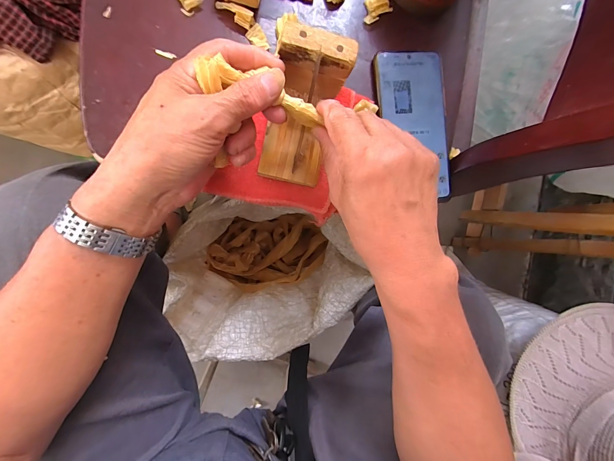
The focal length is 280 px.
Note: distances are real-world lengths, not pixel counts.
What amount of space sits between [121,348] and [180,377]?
0.122 meters

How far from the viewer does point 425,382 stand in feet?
0.703

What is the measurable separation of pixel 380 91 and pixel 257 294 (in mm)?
389

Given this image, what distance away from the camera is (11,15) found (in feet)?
1.267

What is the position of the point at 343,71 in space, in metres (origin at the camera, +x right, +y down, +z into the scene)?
(0.030, -0.131, 0.232)

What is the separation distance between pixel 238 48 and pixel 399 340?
247 millimetres

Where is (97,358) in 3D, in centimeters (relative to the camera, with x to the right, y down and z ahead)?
(-16.6, 10.1, 22.3)

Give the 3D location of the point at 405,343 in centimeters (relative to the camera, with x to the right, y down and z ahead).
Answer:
(7.4, 8.5, 21.3)

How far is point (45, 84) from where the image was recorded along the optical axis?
1.443ft

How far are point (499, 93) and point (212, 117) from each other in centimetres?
49.6

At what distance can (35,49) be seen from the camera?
1.340 feet

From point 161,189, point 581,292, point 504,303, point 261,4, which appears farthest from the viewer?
point 581,292

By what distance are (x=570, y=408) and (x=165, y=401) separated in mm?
518

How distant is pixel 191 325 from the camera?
18.62 inches

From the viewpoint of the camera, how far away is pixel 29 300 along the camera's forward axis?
6.99 inches

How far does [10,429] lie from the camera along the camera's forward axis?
185 millimetres

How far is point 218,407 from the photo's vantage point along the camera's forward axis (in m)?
0.714

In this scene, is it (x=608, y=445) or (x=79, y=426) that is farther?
(x=608, y=445)

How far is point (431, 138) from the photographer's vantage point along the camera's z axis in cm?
31.4

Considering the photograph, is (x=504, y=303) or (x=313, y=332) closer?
(x=313, y=332)

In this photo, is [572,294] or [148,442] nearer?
[148,442]

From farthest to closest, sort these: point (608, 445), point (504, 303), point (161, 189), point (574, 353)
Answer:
1. point (504, 303)
2. point (574, 353)
3. point (608, 445)
4. point (161, 189)

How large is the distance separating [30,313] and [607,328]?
2.226 feet
